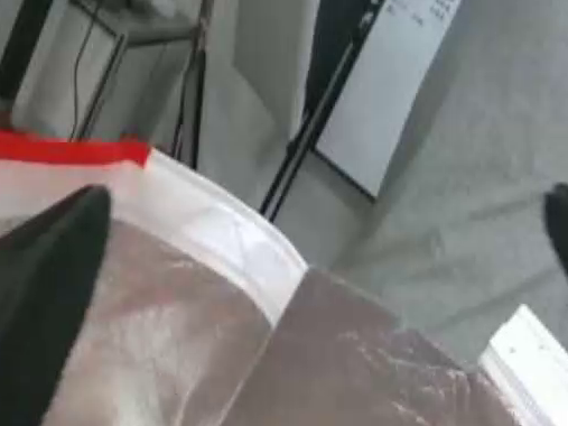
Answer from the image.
Work out how far the surface at (226,94) is from the camera's viewpoint. -> 8.9 feet
I want the one farther from the camera, the surface at (399,175) or the surface at (273,145). -> the surface at (273,145)
Ranking the surface at (58,6) and the surface at (511,35) by distance from the camera, which comes out farther? -> the surface at (58,6)
Estimate how far from the lens the surface at (481,19) is. -> 2.5 feet
i need the depth for the surface at (308,218) -> 8.5 feet
